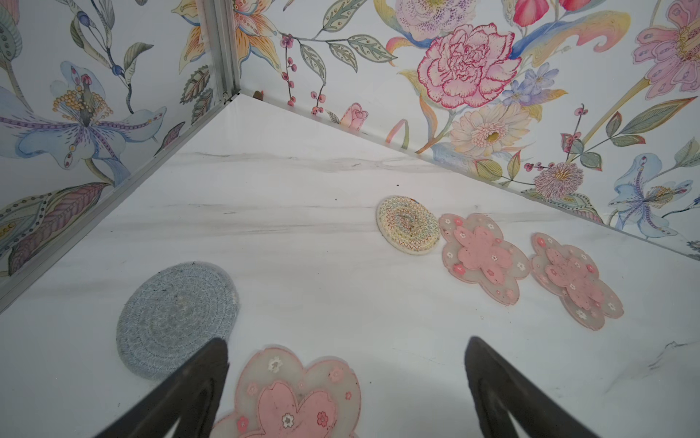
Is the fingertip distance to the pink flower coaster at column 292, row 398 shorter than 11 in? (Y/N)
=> Y.
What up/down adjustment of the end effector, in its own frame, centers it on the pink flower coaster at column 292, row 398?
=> 6.5 in down.
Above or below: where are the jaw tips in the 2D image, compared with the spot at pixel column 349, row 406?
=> Above.
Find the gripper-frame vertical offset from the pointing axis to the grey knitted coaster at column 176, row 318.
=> 4.5 in down.
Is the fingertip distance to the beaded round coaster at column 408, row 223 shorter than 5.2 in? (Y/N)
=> N.
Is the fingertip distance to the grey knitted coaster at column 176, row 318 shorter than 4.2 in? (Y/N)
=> N.
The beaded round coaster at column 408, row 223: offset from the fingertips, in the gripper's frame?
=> 4.1 in right, 4.0 in down and 11.1 in forward.
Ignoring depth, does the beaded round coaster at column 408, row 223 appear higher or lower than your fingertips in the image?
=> Higher.
